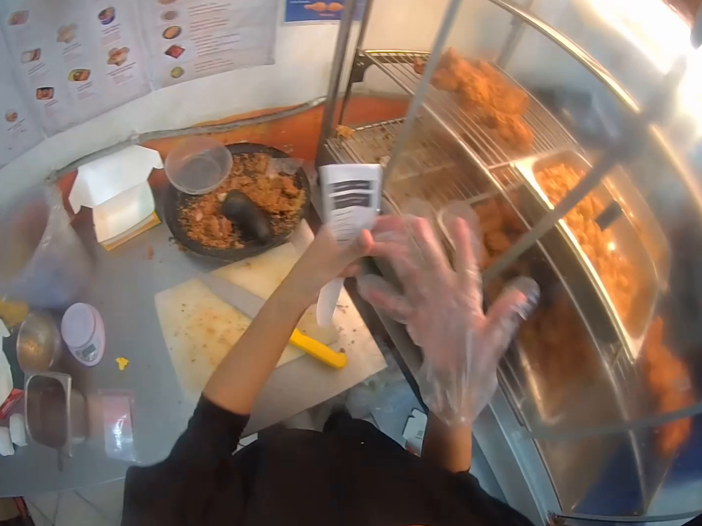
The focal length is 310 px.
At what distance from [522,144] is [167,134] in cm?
79.7

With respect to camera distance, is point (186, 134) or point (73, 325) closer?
point (73, 325)

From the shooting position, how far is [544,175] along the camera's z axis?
16.45 inches

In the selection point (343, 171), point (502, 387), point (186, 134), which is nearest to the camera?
point (343, 171)

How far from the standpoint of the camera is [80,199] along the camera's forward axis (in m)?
0.555

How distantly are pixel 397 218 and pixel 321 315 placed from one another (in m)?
0.139

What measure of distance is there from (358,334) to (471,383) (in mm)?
382

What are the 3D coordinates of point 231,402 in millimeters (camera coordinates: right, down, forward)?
(-152, 181, 342)

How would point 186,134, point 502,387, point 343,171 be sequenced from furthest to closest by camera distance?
point 186,134, point 502,387, point 343,171

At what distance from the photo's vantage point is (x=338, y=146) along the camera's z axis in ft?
2.297

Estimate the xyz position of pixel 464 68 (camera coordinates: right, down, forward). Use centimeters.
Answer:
(23.3, -38.5, 48.7)

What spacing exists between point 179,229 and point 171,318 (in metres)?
0.204

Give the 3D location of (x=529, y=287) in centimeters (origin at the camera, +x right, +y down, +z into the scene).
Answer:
(17.0, 2.2, 25.5)

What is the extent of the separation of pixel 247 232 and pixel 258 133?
34.0cm

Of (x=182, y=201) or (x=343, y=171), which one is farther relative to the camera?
(x=182, y=201)

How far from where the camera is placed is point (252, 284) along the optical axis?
63.0cm

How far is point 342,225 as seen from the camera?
0.330 metres

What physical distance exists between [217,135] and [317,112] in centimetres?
29.5

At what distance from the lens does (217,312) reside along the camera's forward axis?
597 mm

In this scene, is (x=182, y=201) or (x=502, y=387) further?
(x=182, y=201)

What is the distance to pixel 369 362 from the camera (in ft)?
2.075

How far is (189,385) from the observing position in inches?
20.23

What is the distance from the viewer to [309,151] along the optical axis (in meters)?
0.926
